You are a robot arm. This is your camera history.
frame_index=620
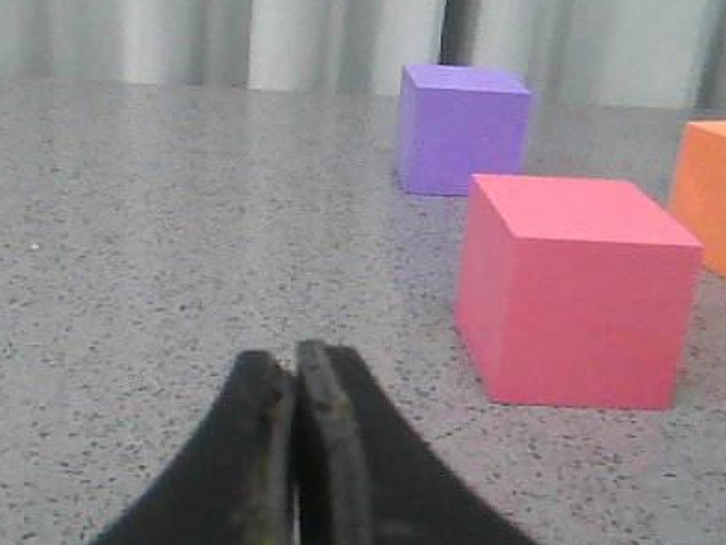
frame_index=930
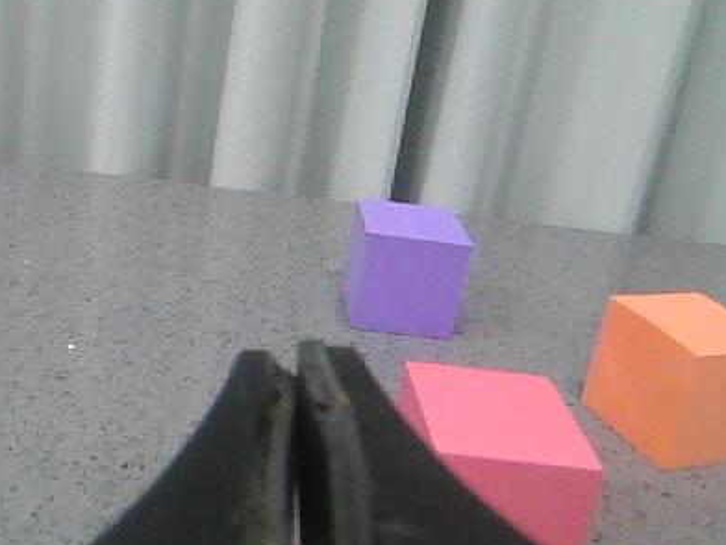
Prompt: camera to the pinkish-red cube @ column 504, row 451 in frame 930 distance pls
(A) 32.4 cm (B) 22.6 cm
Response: (A) 32.4 cm

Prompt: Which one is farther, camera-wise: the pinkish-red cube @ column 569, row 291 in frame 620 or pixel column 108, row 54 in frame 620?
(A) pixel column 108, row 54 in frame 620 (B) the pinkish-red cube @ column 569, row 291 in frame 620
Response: (A) pixel column 108, row 54 in frame 620

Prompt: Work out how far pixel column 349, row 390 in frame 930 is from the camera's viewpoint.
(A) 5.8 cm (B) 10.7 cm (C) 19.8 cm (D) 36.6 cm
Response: (B) 10.7 cm

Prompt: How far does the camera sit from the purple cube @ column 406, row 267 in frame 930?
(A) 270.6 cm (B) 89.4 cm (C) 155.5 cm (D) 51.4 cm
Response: (D) 51.4 cm

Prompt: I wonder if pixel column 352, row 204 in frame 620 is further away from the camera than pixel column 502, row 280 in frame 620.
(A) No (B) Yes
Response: (B) Yes

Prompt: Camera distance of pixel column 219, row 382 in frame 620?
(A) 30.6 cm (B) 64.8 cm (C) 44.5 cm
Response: (A) 30.6 cm

